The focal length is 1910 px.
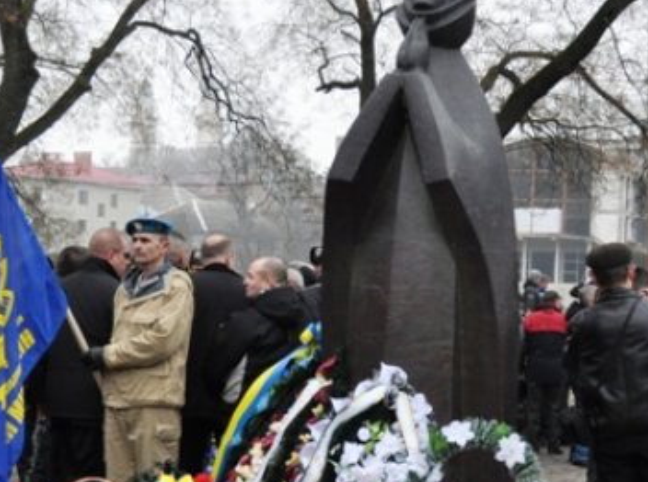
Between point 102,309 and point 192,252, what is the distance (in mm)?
2992

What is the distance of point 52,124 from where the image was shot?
84.7 feet

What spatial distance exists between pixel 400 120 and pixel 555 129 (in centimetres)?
1685

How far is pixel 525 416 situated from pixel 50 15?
30.7 ft

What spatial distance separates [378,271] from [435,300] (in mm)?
320

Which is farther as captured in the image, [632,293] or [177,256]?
[177,256]

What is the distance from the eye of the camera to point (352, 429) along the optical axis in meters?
8.79

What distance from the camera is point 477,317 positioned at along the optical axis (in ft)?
29.9

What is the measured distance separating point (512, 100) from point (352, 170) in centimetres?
1148

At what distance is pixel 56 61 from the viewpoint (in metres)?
26.8

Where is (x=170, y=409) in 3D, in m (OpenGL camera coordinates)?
(-0.86, -0.94, -10.73)

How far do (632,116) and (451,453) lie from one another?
17.2 metres

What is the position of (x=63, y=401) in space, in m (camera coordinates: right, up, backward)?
(-1.49, -0.92, -11.01)

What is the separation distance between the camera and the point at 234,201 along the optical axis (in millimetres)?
31361

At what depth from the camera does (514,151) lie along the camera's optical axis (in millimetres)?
28301

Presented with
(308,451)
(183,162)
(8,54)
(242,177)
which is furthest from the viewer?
(183,162)

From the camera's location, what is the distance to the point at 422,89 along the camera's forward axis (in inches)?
360

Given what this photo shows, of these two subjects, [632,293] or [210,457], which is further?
[210,457]

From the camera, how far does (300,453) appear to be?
29.1 feet

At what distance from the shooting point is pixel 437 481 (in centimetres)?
837

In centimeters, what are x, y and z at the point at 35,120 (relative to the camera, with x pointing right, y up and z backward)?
(-387, 162, -2595)

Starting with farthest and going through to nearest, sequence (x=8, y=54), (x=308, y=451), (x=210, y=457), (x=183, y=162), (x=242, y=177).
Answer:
(x=183, y=162)
(x=242, y=177)
(x=8, y=54)
(x=210, y=457)
(x=308, y=451)
